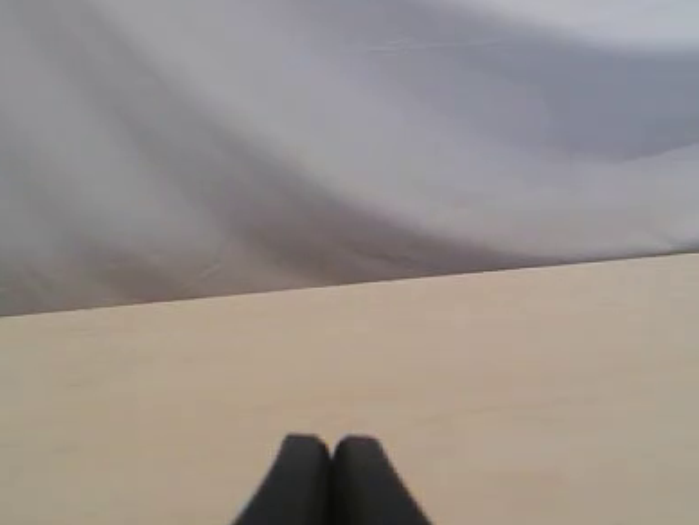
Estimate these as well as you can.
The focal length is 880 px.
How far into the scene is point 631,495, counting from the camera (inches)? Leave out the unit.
17.3
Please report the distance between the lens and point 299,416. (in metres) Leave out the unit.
0.529
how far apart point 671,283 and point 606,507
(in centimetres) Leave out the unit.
25.6
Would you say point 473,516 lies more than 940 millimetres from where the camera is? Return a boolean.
false
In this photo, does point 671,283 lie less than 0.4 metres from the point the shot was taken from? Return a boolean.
false
